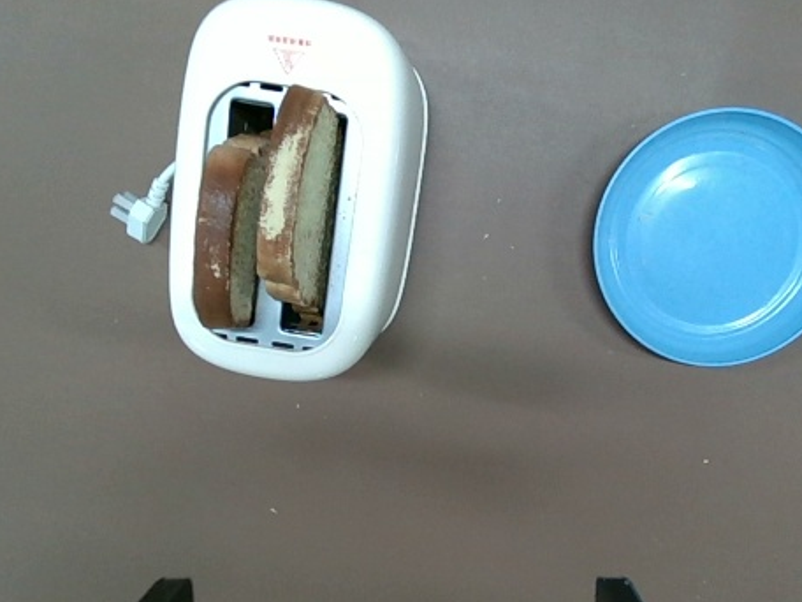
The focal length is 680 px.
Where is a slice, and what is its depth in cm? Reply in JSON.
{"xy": [299, 194], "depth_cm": 32.7}
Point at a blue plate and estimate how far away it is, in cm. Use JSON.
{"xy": [725, 217], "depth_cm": 53.3}
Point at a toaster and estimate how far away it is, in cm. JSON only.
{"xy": [261, 44], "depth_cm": 37.3}
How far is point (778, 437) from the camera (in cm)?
57.7
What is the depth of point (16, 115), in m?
0.542
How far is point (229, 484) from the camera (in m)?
0.602
